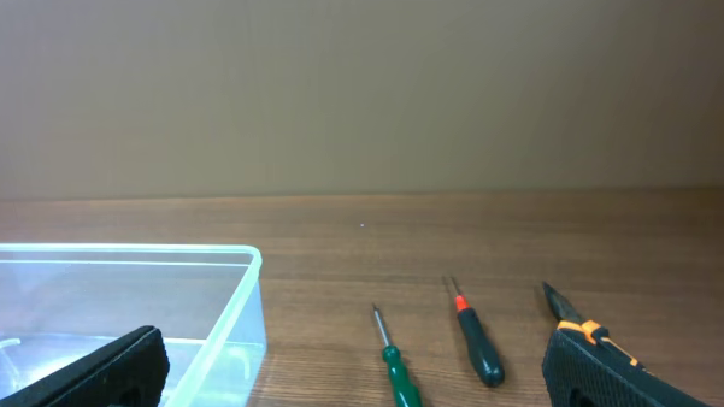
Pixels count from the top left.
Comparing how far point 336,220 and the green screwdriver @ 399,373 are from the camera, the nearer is the green screwdriver @ 399,373.
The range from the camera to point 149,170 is 26.4 in.
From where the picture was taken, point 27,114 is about 25.5 in away.
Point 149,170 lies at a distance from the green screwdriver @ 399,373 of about 22.7 in.
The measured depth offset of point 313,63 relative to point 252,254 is 10.5 in.
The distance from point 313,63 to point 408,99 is 5.9 in.
